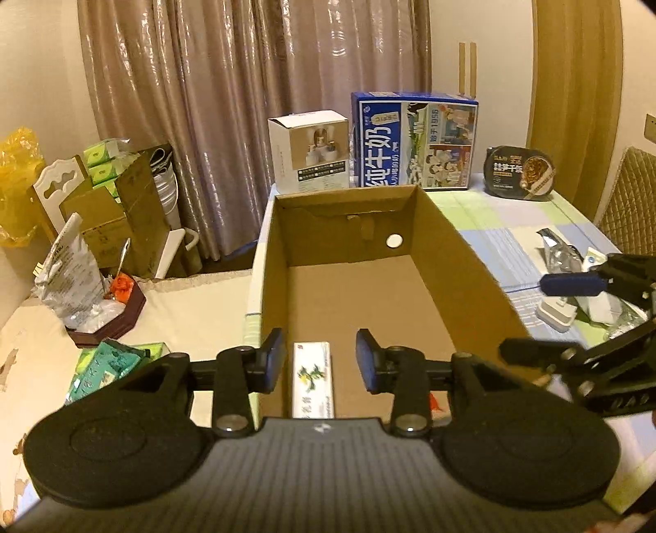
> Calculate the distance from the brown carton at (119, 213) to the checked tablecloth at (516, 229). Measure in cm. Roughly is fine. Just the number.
114
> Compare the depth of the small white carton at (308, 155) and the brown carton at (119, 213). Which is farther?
brown carton
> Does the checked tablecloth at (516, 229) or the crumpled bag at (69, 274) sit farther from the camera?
crumpled bag
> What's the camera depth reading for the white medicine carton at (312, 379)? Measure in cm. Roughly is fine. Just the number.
31
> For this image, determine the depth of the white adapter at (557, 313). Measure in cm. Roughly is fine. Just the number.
34
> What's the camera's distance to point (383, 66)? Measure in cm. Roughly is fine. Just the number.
128
